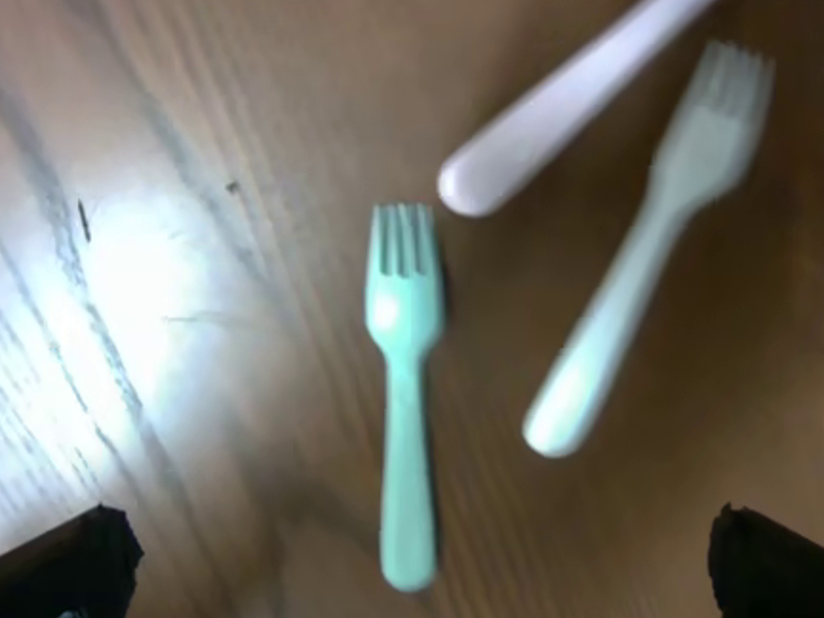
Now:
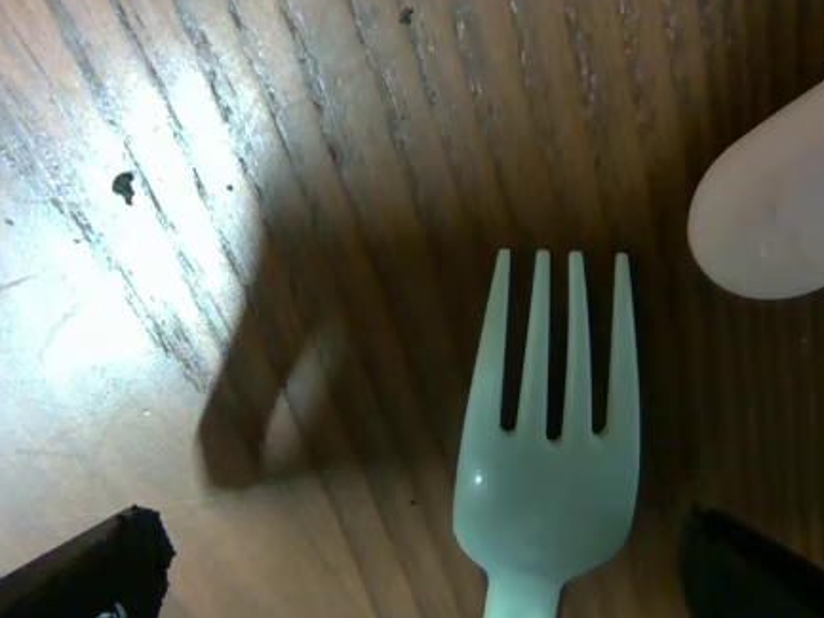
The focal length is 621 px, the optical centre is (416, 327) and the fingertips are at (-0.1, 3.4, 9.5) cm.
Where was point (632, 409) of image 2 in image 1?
[432, 263]
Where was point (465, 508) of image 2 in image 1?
[371, 315]
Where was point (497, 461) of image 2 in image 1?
[382, 289]
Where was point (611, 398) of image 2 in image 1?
[423, 259]
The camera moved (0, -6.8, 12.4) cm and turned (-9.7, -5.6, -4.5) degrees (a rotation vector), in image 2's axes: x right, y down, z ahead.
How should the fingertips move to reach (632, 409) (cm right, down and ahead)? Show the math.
Same point in image 1: (432, 263)
Lens distortion: small
Corrected for the turn = (432, 263) rotated by (9.7, 5.6, 4.5) degrees = (504, 157)
Parallax in y = 157 - 409 = -252 px
Pixels from centre = 157 - 327 = -170 px
Depth = (focal length * move down - pixels from centre * move ahead) / parallax = (621 * (-6.8) - (-170) * 12.4) / (-252) = (-4222.8 - (-2108)) / (-252) = -2114.8 / (-252) = 8.4 cm
Right of the camera = (x - centre x) * depth / focal length = (632 - 416) * 8.4 / 621 = 2.9 cm
Down from the camera = (y - centre y) * depth / focal length = (409 - 327) * 8.4 / 621 = 1.1 cm
Offset = (right, down, depth) - fingertips = (2.9, 1.1, 8.4) - (-0.1, 3.4, 9.5) = (3.0, -2.3, -1.1) cm
Is that point where the fingertips would close? no
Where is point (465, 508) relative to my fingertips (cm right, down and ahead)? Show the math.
Same point in image 1: (371, 315)
Lens distortion: small
Corrected for the turn = (371, 315) rotated by (9.7, 5.6, 4.5) degrees = (437, 207)
Parallax in y = 207 - 508 = -301 px
Pixels from centre = 207 - 327 = -120 px
Depth = (focal length * move down - pixels from centre * move ahead) / parallax = (621 * (-6.8) - (-120) * 12.4) / (-301) = (-4222.8 - (-1488)) / (-301) = -2734.8 / (-301) = 9.1 cm
Right of the camera = (x - centre x) * depth / focal length = (465 - 416) * 9.1 / 621 = 0.7 cm
Down from the camera = (y - centre y) * depth / focal length = (508 - 327) * 9.1 / 621 = 2.7 cm
Offset = (right, down, depth) - fingertips = (0.7, 2.7, 9.1) - (-0.1, 3.4, 9.5) = (0.8, -0.7, -0.4) cm
Is that point where the fingertips would close? yes
